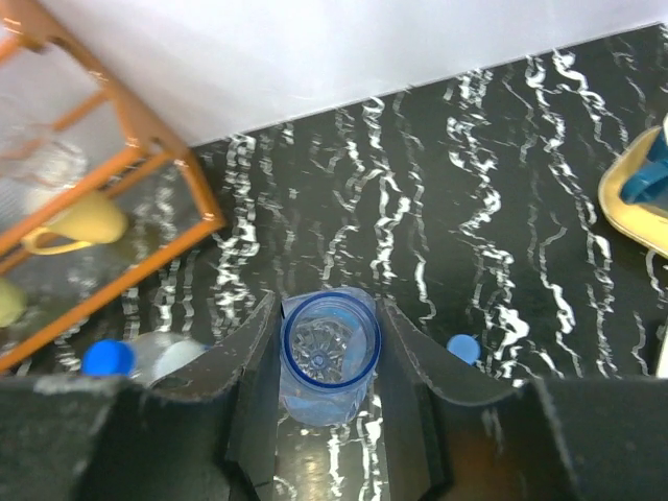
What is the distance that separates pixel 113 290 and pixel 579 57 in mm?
714

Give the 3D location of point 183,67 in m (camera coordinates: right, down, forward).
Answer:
(-0.202, -0.244, 0.528)

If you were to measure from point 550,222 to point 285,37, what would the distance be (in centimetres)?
38.6

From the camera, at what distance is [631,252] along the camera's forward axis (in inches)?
16.90

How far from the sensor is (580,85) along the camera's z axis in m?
0.512

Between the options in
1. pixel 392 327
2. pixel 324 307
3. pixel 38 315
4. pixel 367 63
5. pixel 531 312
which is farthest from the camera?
pixel 38 315

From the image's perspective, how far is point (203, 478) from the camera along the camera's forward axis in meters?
0.062

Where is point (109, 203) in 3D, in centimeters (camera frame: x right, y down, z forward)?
(-33.7, -7.6, 59.6)

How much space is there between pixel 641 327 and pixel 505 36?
1.254ft

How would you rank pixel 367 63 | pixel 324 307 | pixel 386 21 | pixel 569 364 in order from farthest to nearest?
1. pixel 367 63
2. pixel 386 21
3. pixel 569 364
4. pixel 324 307

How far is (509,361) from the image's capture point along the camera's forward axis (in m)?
0.427

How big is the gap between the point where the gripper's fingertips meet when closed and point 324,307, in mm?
17

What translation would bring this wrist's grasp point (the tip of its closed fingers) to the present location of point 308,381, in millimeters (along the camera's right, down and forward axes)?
(-9, 27, 2)

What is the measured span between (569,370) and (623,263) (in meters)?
0.129

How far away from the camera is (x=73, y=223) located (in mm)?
558

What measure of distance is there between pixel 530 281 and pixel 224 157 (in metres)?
0.473

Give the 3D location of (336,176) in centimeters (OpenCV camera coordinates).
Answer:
(-0.2, -10.9, 56.9)

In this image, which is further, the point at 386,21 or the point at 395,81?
the point at 395,81

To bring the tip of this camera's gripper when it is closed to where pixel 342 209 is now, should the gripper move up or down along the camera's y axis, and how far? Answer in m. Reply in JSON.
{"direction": "up", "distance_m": 0.081}

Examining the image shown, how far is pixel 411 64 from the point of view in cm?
55.2

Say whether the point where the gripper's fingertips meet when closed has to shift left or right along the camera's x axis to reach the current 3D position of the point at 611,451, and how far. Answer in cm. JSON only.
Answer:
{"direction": "right", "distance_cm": 2.2}

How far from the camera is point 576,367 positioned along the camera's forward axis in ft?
1.336

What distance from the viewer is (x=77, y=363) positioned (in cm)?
58.6

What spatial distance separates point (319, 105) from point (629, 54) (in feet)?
1.339

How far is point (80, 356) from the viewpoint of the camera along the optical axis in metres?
0.589

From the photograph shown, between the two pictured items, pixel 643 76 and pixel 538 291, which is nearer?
pixel 538 291

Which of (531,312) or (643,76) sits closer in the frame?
(531,312)
